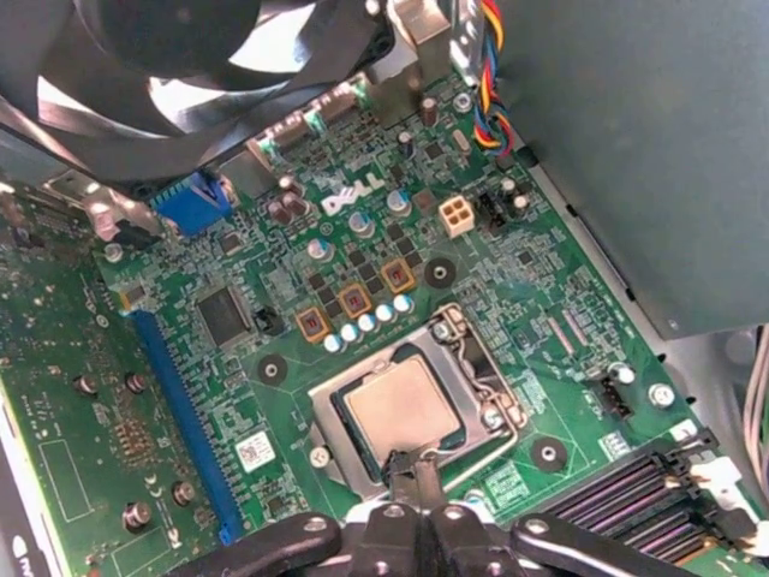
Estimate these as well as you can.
1. Look at the fan. Is the metal-framed socket farther from the camera than that, or closer?
Farther
2. The fan stays put; if you carried the cpu there, would you move it right or left across the image?
Left
3. Which is it for the fan to reach the green motherboard @ (517, 301): farther from the camera, or closer to it?
Farther
4. Which is it for the cpu to reach the fan: farther from the camera, or closer to it?
Closer
5. In this photo, with respect to the green motherboard @ (517, 301), does the cpu appear left or right?
Left
6. The metal-framed socket stays put; if you carried the fan there, would you move it right or left across the image?
Right
7. Is the cpu too broad to fit between fingers with a 0.52 inches opening?
Yes
